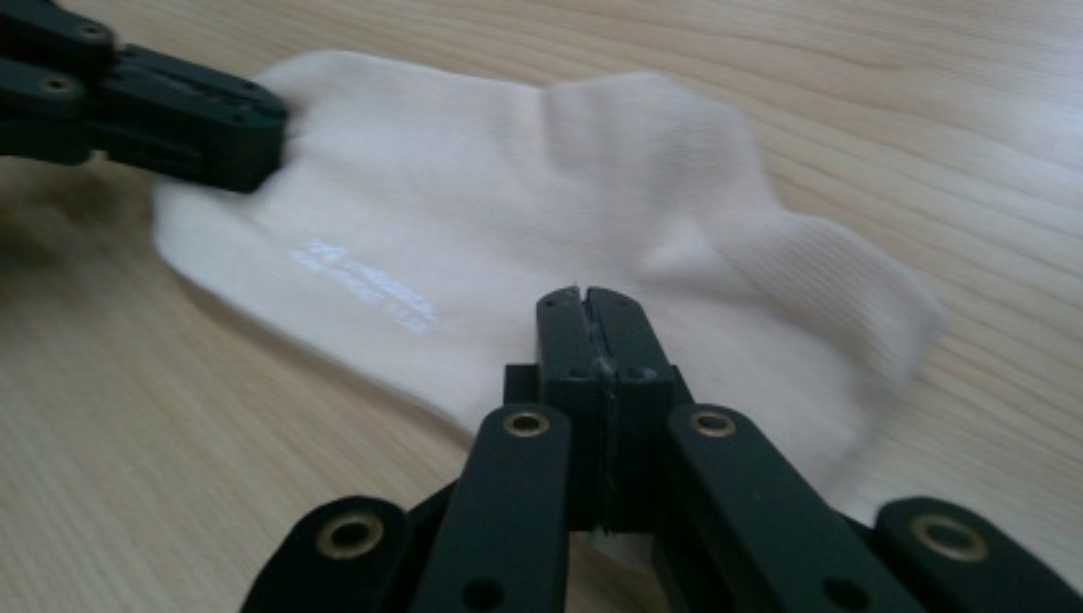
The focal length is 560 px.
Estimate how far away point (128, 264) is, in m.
0.16
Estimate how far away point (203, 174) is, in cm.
15.3
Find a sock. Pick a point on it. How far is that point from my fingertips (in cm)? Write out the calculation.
Where the fingertips would meet: pixel (584, 338), depth ≈ 11.2 cm
Sock: pixel (512, 180), depth ≈ 13.6 cm
Forward = object depth - fingertip depth = 13.6 - 11.2 = 2.4 cm
Right of the fingertips ≈ -1.6 cm
Down from the fingertips ≈ -3.7 cm
Distance = √(forward² + right² + down²) = √(2.4² + (-1.6)² + (-3.7)²) = 4.7 cm
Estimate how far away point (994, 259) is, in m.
0.11
